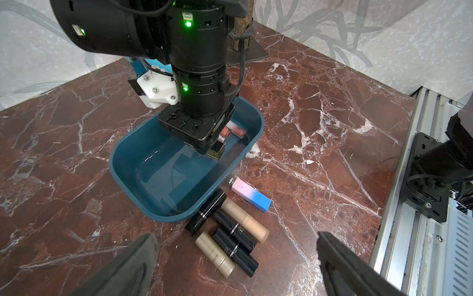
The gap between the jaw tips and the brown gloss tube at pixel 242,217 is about 180mm.
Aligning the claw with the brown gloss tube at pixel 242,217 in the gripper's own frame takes 11mm right and 126mm down.
